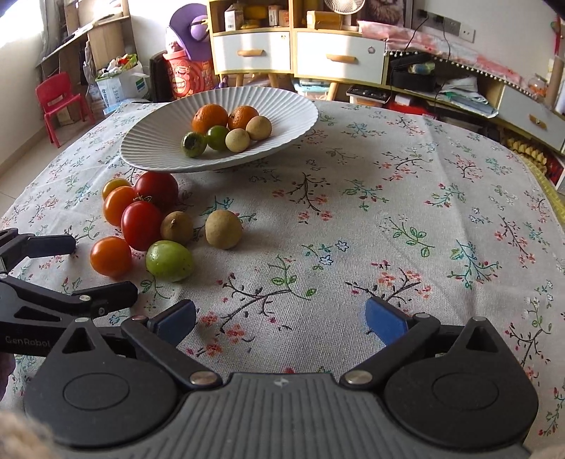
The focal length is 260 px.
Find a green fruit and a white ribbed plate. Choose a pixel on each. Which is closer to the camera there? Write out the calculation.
Green fruit: at (170, 260), depth ≈ 15.3 cm
White ribbed plate: at (148, 145), depth ≈ 24.4 cm
Comparison: 15.3 < 24.4
Closer: green fruit
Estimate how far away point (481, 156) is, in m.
0.27
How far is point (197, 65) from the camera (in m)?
1.10
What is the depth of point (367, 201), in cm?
20.7
